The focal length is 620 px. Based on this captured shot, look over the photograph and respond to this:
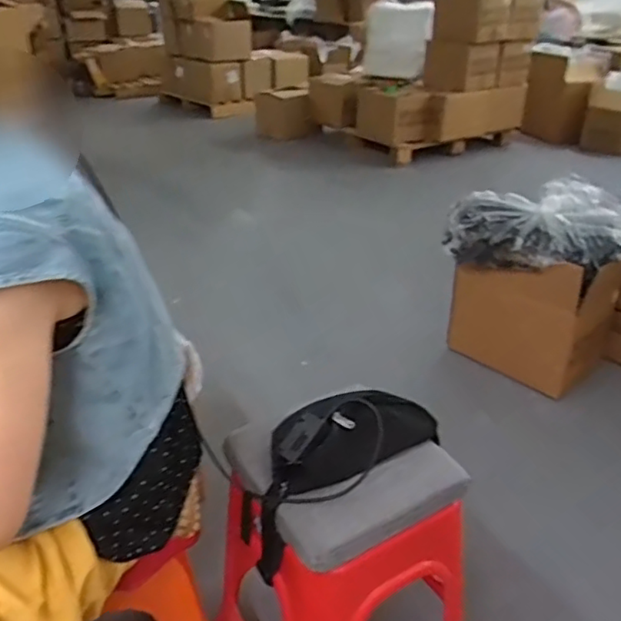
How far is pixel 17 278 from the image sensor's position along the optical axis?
1.754 ft

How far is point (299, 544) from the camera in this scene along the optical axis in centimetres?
84.0

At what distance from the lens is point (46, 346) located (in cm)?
59.7

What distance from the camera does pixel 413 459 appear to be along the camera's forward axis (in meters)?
0.919

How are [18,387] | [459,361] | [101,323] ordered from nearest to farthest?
[18,387]
[101,323]
[459,361]

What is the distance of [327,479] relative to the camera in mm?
872

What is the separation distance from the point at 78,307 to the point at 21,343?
0.072 metres

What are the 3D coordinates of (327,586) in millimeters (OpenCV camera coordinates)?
(25, 400, 891)

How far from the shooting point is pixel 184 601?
0.925 meters

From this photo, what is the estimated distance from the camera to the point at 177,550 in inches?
33.83

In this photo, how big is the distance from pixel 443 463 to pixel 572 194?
1.436m

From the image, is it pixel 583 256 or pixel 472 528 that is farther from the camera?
pixel 583 256

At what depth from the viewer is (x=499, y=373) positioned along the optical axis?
2181 mm

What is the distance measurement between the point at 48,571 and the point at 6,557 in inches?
1.81

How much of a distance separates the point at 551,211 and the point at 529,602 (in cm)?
116.0

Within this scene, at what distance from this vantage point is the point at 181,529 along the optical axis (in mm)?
858

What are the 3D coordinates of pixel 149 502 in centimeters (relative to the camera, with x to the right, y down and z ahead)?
(-19.0, 22.6, 72.6)

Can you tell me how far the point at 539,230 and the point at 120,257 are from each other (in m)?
1.438

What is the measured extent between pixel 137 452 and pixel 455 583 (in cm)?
62.2

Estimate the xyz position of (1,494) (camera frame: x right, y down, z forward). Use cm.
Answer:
(-29.5, 17.6, 58.7)

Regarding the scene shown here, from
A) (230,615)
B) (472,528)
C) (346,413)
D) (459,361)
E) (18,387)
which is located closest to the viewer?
(18,387)

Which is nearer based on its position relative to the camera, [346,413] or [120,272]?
[120,272]

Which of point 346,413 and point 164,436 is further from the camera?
point 346,413
